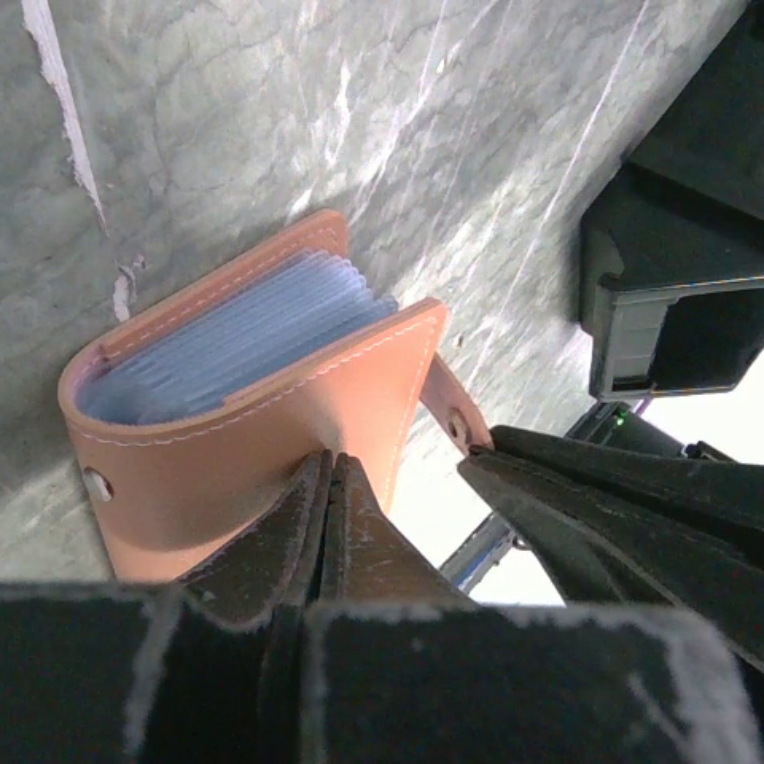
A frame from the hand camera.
> In which horizontal direction must the leather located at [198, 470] be translated to be centred in the frame?
Right
> Hey, is the wallet off to the right of your fingertips? (Y/N)
N
